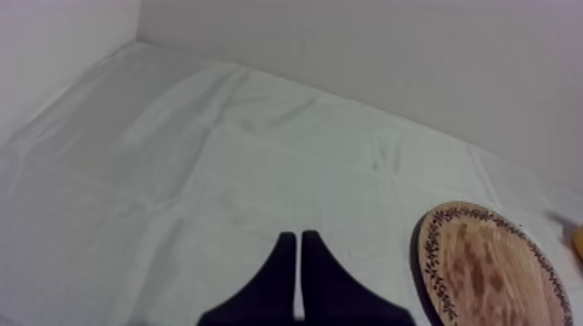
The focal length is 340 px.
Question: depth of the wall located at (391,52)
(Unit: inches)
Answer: 23.5 in.

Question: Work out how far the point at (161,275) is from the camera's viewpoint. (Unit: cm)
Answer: 28.0 cm.

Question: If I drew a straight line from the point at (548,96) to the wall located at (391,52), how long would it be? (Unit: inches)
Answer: 14.7 in.

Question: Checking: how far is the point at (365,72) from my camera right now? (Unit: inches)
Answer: 24.7 in.

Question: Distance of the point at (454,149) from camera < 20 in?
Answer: No.

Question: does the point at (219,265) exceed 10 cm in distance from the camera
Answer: Yes.

